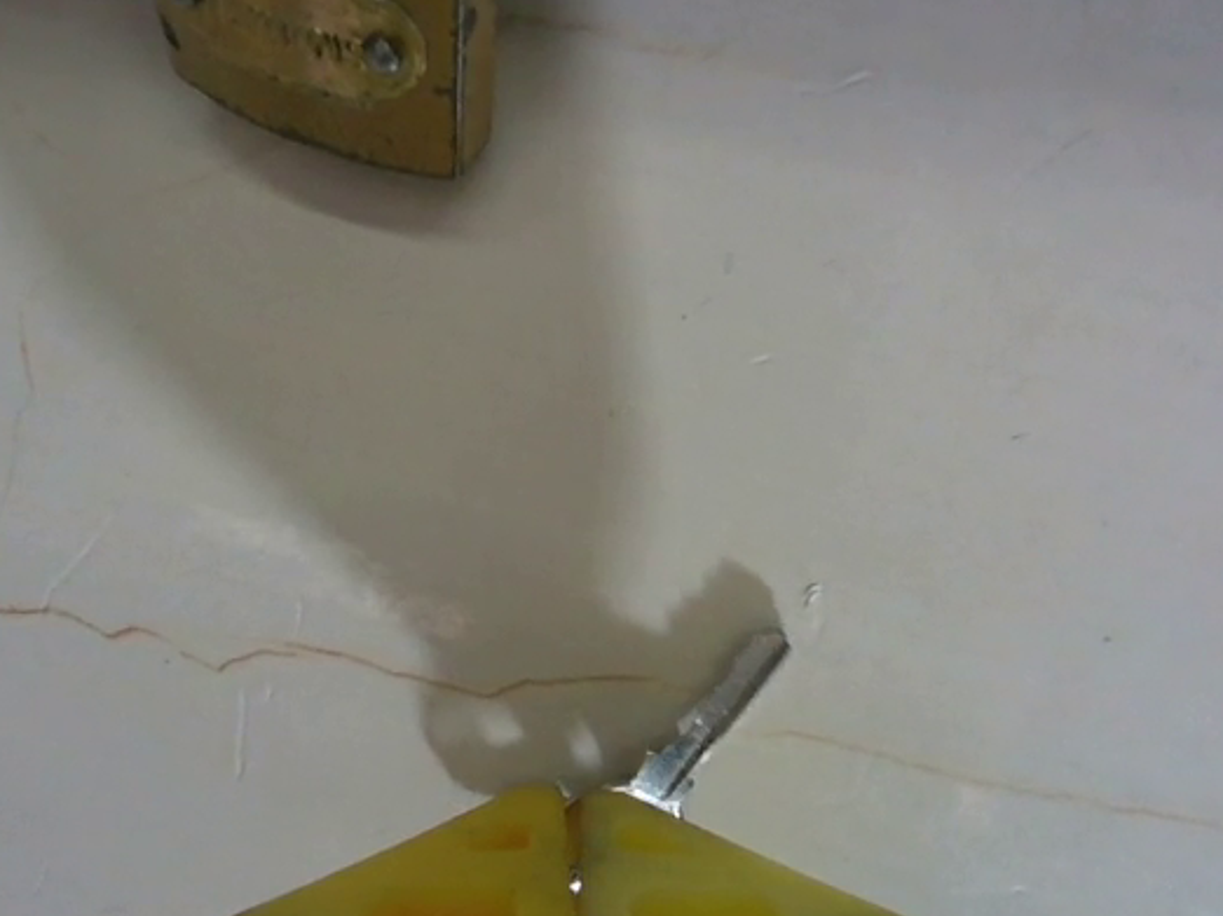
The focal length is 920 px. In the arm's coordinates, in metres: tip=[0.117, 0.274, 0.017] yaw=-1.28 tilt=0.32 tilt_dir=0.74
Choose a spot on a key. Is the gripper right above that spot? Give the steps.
Key: pixel (706, 711)
Where the gripper would land: (585, 811)
Error right in the image ≈ 0.013 m
Error up in the image ≈ 0.013 m
Image right, in the arm's axes = (cos(yaw), sin(yaw)) = (cos(-1.28), sin(-1.28)) = (0.287, -0.958)
Image up, in the arm's axes = (-sin(yaw), cos(yaw)) = (0.958, 0.287)
Move = error right * image right + error up * image up = 0.013 * (0.287, -0.958) + 0.013 * (0.958, 0.287) = (0.016, -0.009) m
Goal = tip + move = (0.117, 0.274) + (0.016, -0.009) = (0.133, 0.265) m
Distance to move = sqrt(0.016^2 + (-0.009)^2) = 0.018 m
Lined up (within 0.02 m)? 0.018 < 0.02, so yes
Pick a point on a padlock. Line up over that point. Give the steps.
Padlock: pixel (324, 43)
Where the gripper would land: (585, 811)
Error right in the image ≈ -0.019 m
Error up in the image ≈ 0.073 m
Image right, in the arm's axes = (cos(yaw), sin(yaw)) = (cos(-1.28), sin(-1.28)) = (0.287, -0.958)
Image up, in the arm's axes = (-sin(yaw), cos(yaw)) = (0.958, 0.287)
Move = error right * image right + error up * image up = -0.019 * (0.287, -0.958) + 0.073 * (0.958, 0.287) = (0.064, 0.039) m
Goal = tip + move = (0.117, 0.274) + (0.064, 0.039) = (0.181, 0.313) m
Distance to move = sqrt(0.064^2 + 0.039^2) = 0.075 m
Lined up already (within 0.02 m)? 0.075 >= 0.02, so no
